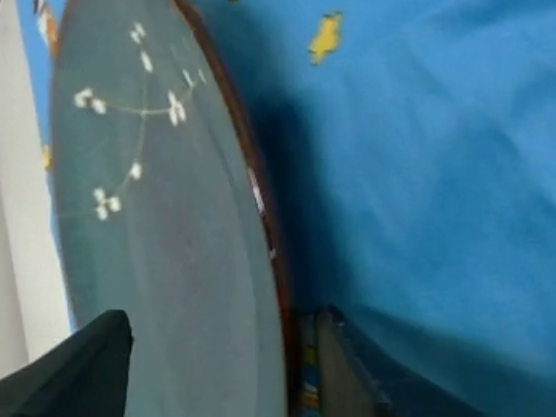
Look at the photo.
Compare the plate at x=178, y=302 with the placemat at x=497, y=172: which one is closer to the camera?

placemat

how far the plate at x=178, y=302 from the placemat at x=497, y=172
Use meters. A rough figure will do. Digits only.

0.14

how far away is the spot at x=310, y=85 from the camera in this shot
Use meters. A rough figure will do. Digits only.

0.16

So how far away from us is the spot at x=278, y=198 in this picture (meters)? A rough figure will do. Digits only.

0.18

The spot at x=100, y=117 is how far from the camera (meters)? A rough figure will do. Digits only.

0.25

